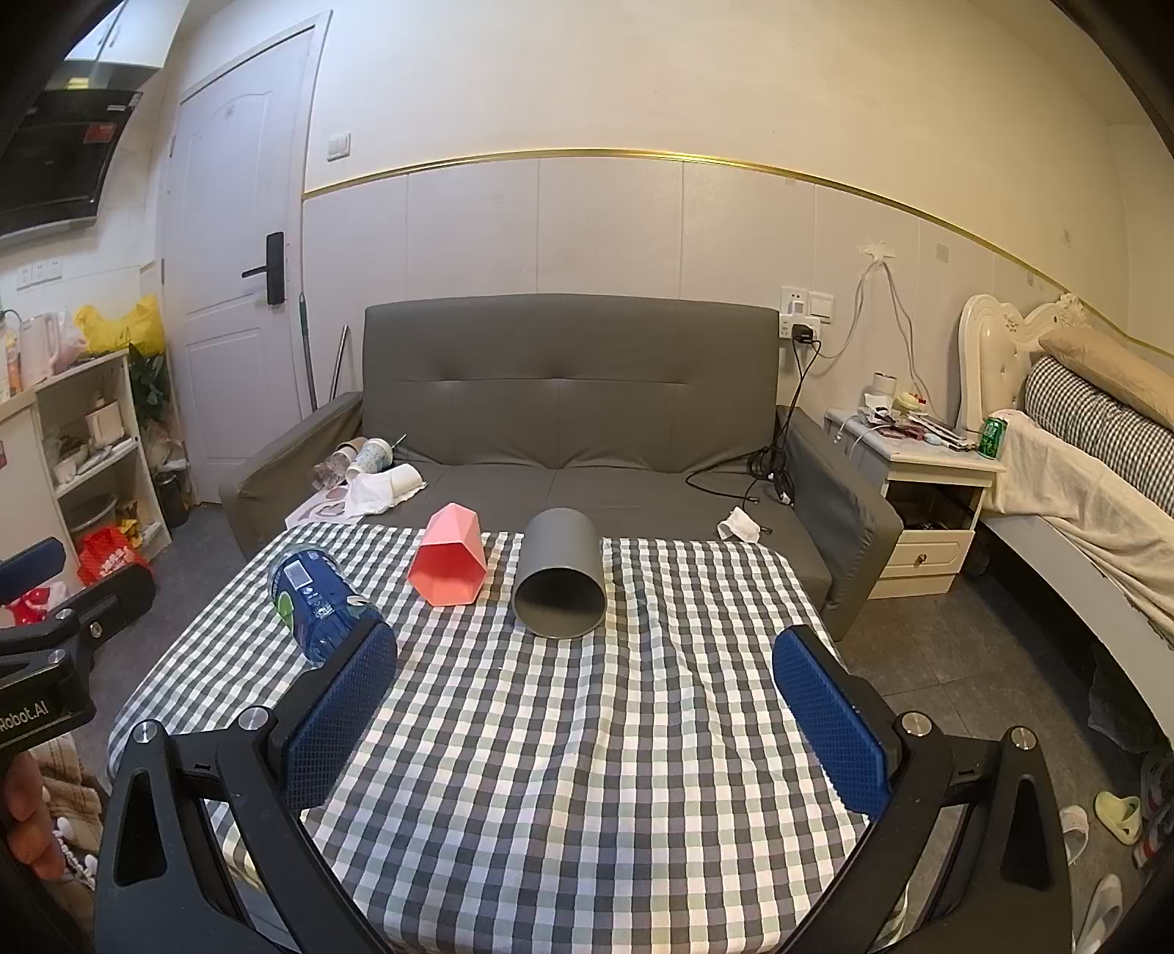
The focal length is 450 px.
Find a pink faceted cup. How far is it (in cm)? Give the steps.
Pixel: (450, 560)
Opposite edges: (420, 545), (486, 571)
Size in pixels = sqrt((486 - 420)**2 + (571 - 545)**2) = 71 px
Physical size ~ 6.0 cm
Depth = focal length * physical size / size in pixels = 450 * 6.0 / 71 = 38.0 cm
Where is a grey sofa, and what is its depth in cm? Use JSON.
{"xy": [572, 412], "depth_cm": 115.0}
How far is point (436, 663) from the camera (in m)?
0.311
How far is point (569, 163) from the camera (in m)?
0.998
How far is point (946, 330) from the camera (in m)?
1.088
